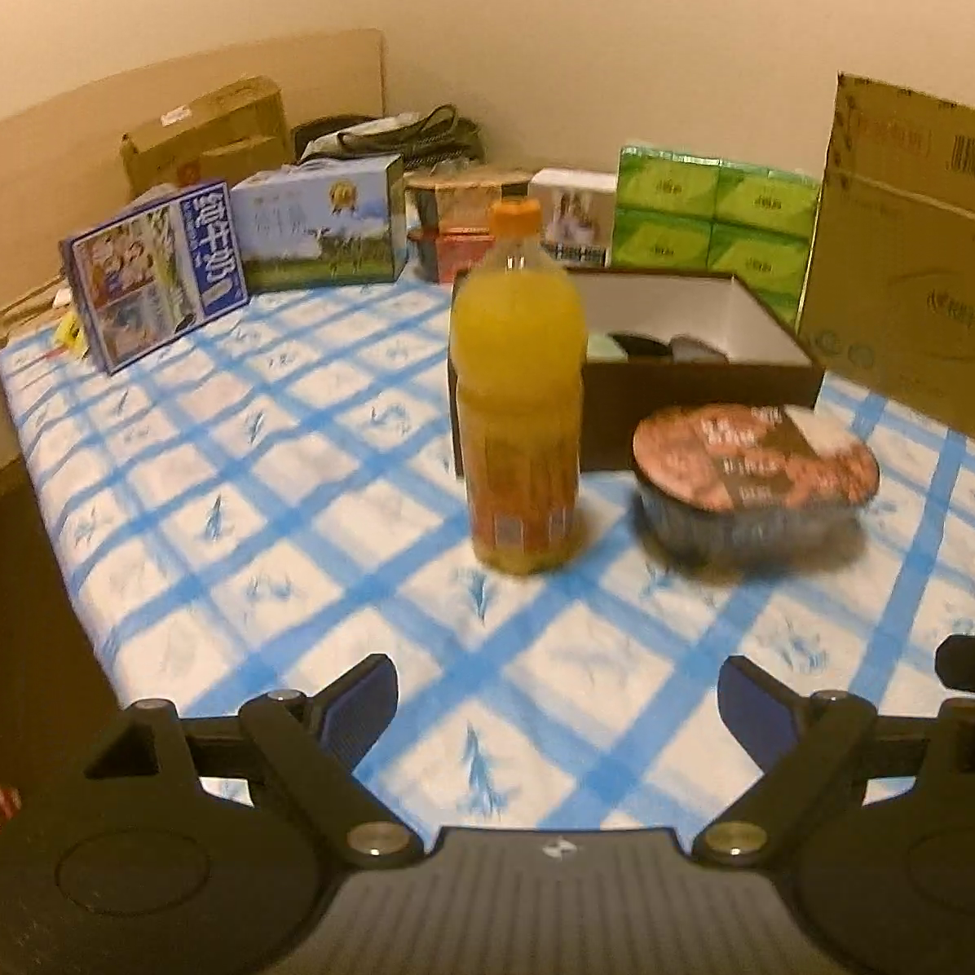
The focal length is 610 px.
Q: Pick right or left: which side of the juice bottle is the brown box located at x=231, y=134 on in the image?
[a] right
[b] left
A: b
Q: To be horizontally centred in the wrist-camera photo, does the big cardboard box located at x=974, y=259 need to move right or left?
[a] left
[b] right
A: a
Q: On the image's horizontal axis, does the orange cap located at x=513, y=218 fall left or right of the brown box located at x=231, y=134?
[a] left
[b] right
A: b
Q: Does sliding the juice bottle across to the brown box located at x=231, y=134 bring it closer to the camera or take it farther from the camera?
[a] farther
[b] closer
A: a
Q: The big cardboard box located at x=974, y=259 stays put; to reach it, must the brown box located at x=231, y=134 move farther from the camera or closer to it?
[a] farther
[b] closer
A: b
